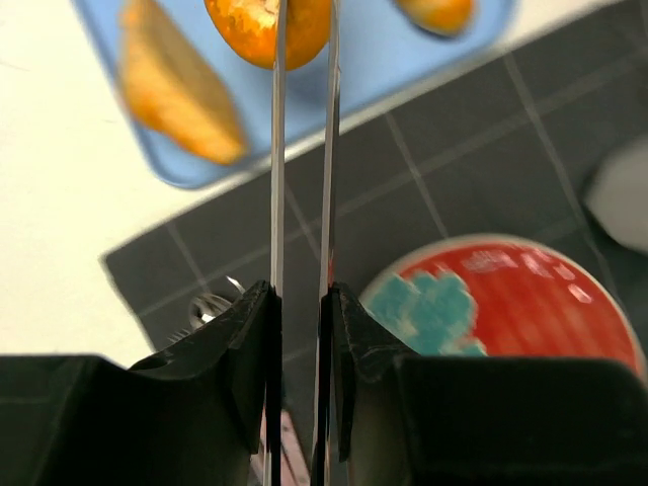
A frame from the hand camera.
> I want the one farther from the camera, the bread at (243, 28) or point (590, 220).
The more distant is point (590, 220).
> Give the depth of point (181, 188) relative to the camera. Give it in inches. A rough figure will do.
The camera is 13 inches from point (181, 188).
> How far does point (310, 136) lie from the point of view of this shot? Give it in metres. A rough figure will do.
0.32 metres.
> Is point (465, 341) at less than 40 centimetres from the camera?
yes
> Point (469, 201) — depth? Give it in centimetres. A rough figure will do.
It's about 31 centimetres away.
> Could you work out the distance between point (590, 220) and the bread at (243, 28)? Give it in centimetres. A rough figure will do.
28 centimetres
